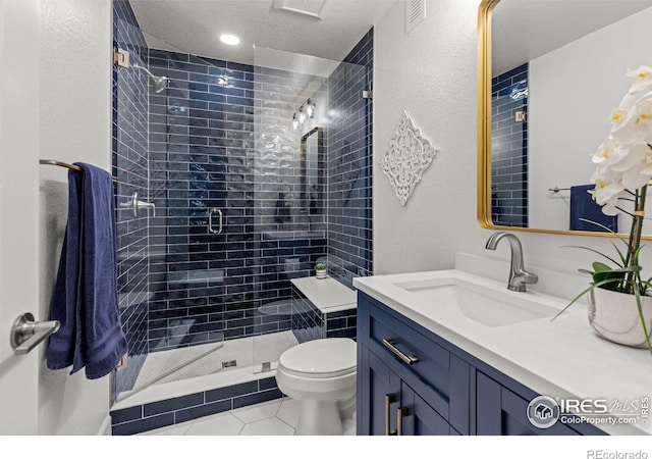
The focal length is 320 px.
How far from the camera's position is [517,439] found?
1.88ft

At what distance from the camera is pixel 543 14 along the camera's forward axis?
111 cm

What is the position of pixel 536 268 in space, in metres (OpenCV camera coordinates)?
(0.74, 0.14, 1.11)

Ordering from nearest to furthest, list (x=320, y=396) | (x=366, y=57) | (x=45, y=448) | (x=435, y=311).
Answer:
(x=45, y=448) < (x=435, y=311) < (x=320, y=396) < (x=366, y=57)

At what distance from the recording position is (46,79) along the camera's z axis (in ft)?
3.52

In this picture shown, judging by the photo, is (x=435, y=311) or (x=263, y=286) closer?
(x=435, y=311)

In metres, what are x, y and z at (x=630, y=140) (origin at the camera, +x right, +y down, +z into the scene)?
(0.56, -0.17, 0.59)

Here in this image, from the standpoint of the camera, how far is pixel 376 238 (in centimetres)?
216

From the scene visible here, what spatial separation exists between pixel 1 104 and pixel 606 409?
1102mm

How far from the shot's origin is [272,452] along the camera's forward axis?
58cm

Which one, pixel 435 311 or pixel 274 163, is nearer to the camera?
pixel 435 311

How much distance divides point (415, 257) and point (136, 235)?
1.82 metres

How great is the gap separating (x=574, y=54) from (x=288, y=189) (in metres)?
1.73

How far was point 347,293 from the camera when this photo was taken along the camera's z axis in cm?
235

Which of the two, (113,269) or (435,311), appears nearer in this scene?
(435,311)

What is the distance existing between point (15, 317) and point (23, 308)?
0.03 metres

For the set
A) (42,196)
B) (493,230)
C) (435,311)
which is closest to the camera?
(435,311)

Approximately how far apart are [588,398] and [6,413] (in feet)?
3.22

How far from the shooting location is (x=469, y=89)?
1355mm

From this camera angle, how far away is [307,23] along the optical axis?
2.12 meters

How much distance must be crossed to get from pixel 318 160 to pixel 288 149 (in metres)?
0.24

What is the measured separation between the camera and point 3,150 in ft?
1.85

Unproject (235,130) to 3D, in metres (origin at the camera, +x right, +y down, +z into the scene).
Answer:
(-0.77, -0.85, 2.71)
